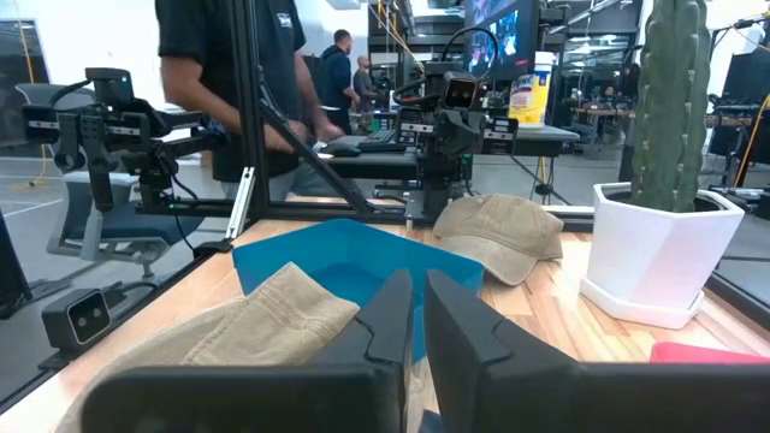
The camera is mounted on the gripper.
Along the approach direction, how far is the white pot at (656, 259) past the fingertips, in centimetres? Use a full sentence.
For the fingertips to be even with the white pot at (656, 259), the arm must advance 28.1 cm.
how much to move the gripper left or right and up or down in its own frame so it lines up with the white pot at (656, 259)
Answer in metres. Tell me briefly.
The gripper should go 0.286 m right and 0.130 m down.
